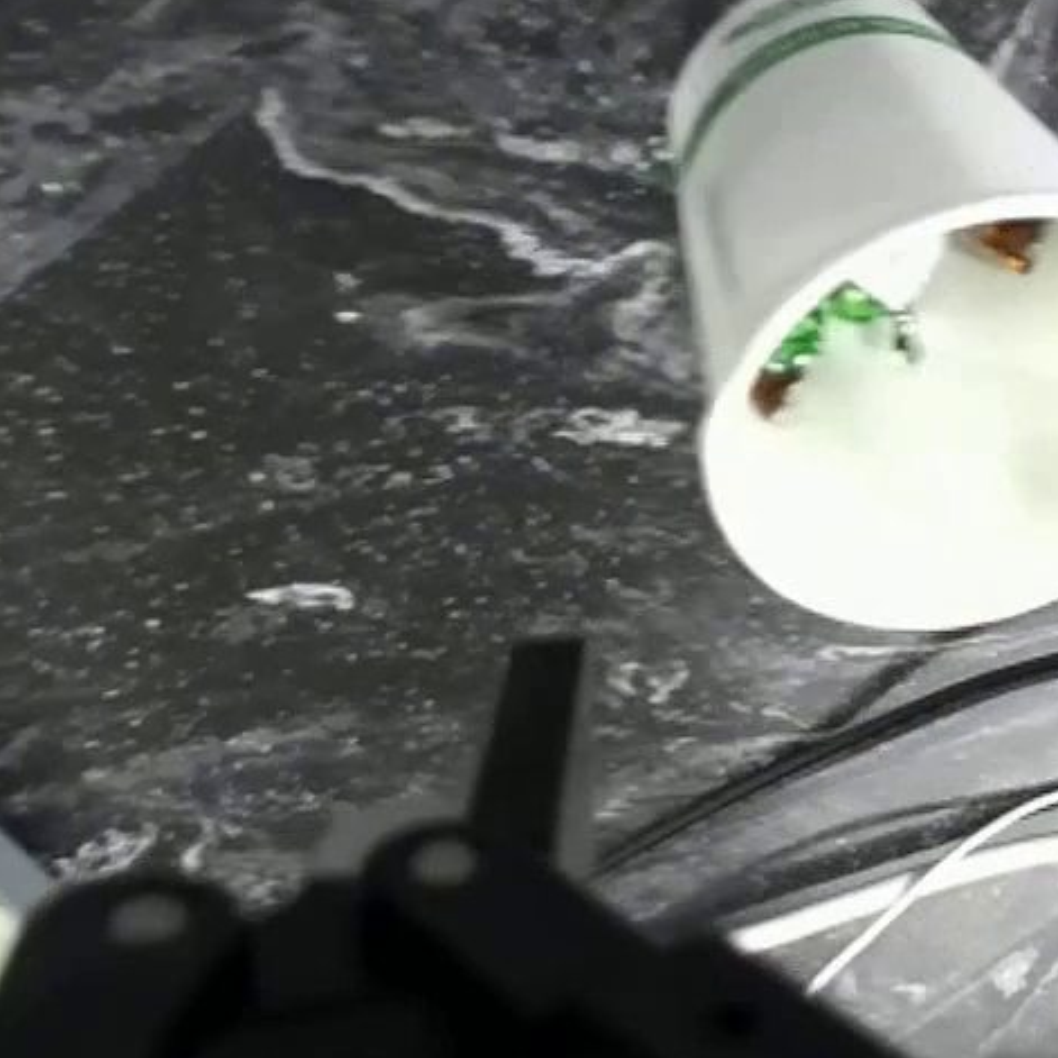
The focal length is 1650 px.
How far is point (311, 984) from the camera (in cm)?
11.1
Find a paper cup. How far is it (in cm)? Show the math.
Position in the image: (944, 477)
Opposite edges: (721, 530), (1056, 142)
Size in pixels = sqrt((1056 - 721)**2 + (530 - 142)**2) = 513 px
True size ~ 8.3 cm
Distance from the camera = focal length * true size / size in pixels = 1650 * 8.3 / 513 = 26.7 cm
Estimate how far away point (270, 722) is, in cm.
43.1
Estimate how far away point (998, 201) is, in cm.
24.5
